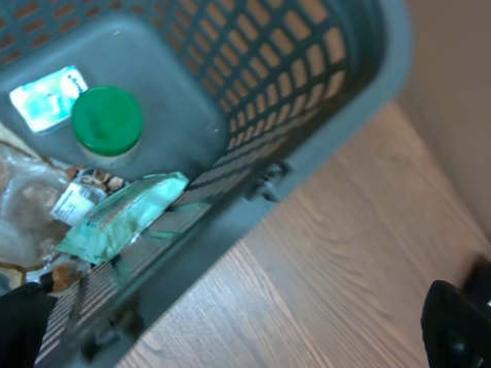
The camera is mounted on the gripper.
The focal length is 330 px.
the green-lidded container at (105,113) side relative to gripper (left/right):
Left.
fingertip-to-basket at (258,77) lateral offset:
35 mm to the right.
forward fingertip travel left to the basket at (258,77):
285 mm.
